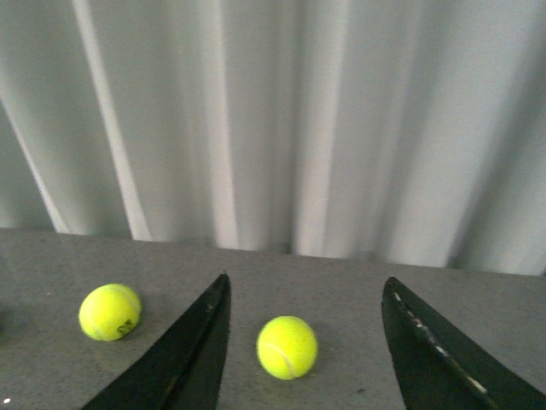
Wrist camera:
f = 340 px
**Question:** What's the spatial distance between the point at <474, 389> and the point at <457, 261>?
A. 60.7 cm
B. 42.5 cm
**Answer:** A. 60.7 cm

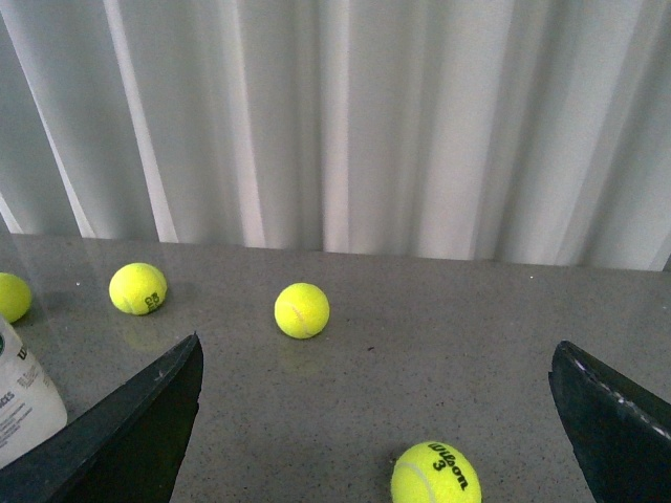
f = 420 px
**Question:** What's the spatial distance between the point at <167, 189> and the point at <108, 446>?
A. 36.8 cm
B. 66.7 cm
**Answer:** B. 66.7 cm

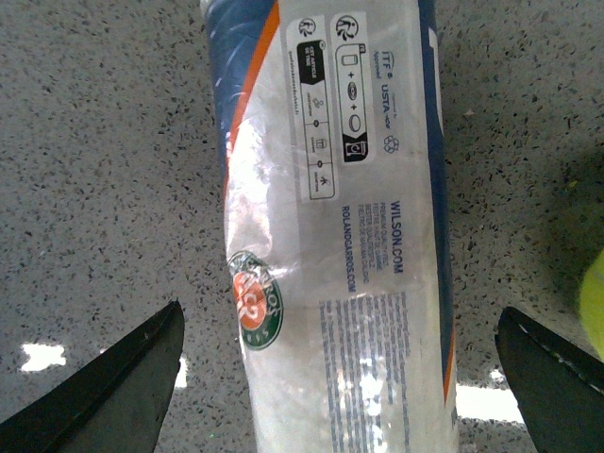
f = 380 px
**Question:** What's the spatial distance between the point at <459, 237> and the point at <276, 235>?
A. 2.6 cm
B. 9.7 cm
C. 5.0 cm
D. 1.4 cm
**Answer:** B. 9.7 cm

